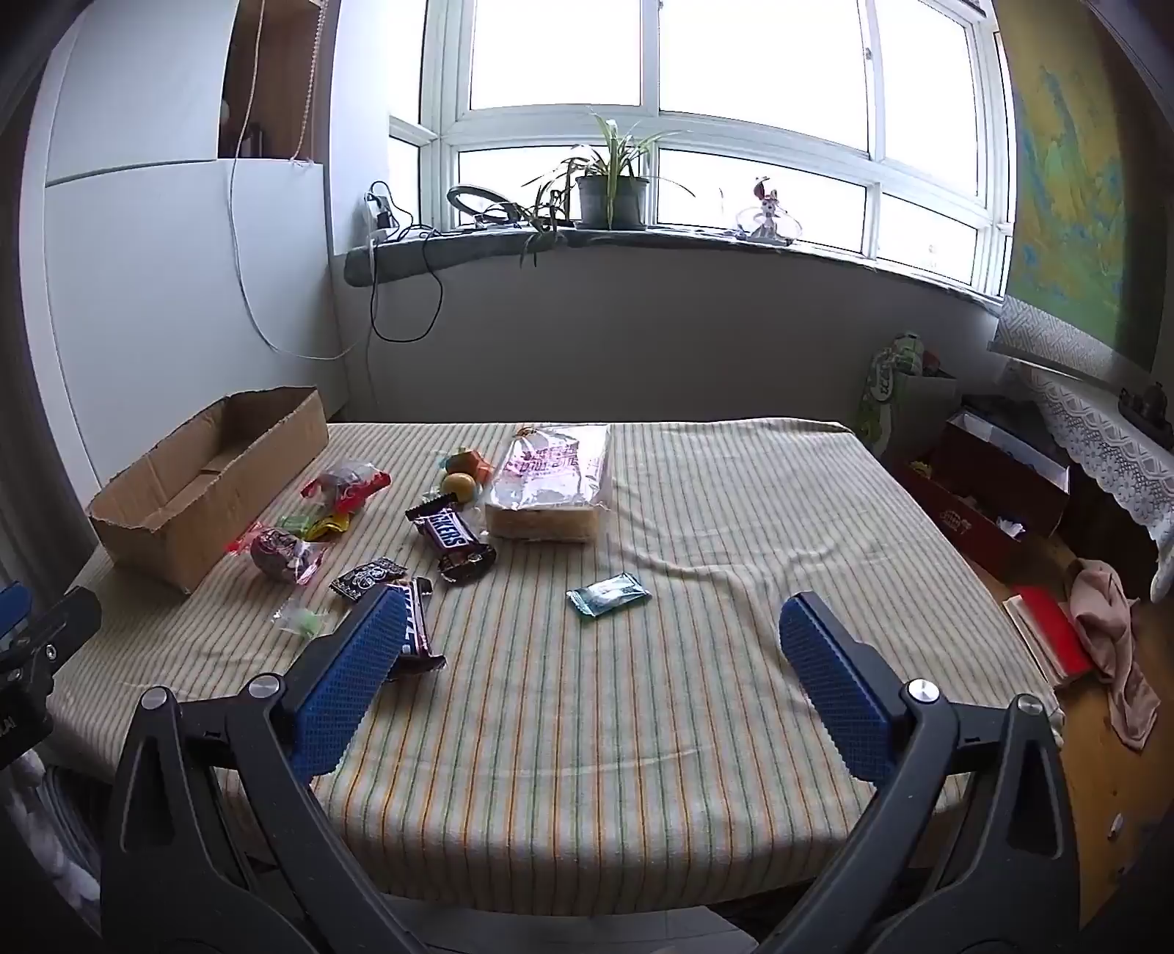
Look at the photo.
### Quick check: width of the bagged bread loaf (mm)?
88

### Which of the bagged bread loaf and the shallow cardboard box at pixel (238, 439) is at the front, depth-wise?
bagged bread loaf

